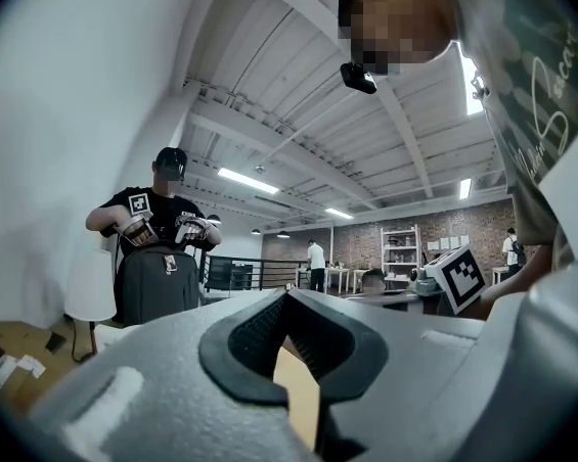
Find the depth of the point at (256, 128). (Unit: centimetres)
Looks like 186.3 cm.
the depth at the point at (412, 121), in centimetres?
Around 152.0 cm.
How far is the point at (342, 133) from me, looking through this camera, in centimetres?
That's 206.0 cm.
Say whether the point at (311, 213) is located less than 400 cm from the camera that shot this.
no
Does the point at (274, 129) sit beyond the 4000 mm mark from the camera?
no
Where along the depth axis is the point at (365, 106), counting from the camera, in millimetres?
About 1509 mm from the camera.
